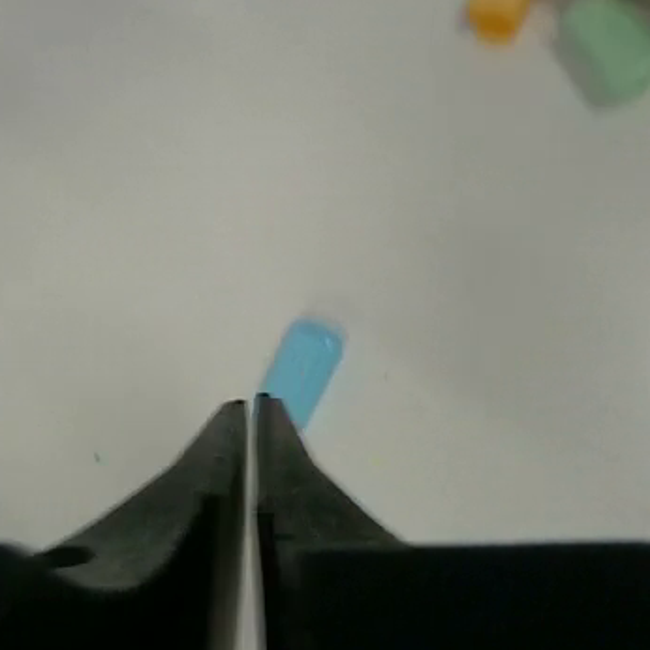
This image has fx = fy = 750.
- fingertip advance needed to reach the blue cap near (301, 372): 9.3 centimeters
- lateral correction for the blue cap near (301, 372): right
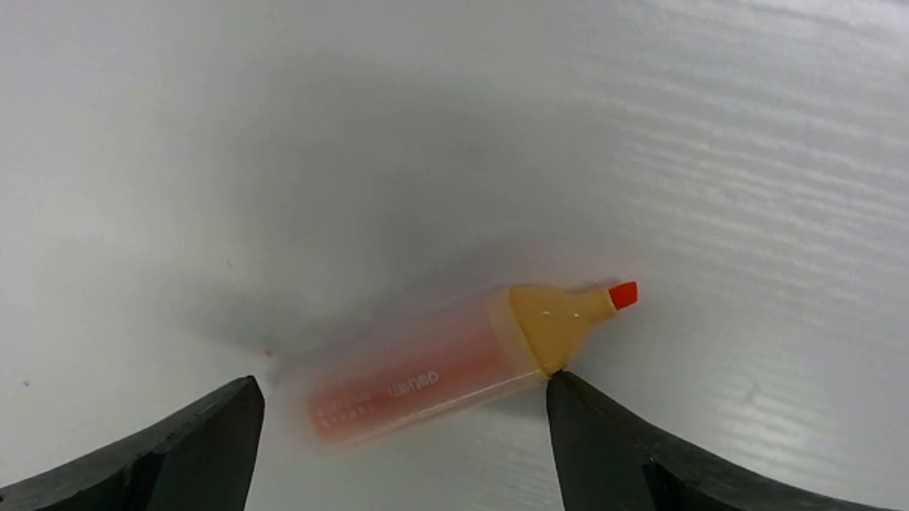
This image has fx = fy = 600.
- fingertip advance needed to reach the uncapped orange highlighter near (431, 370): 0.5 centimeters
